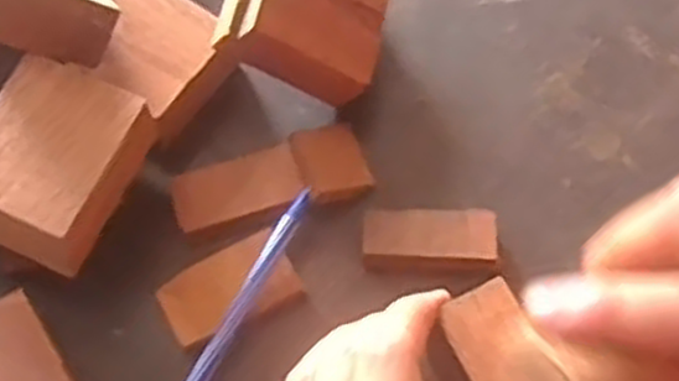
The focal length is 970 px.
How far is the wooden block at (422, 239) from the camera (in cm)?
39.3
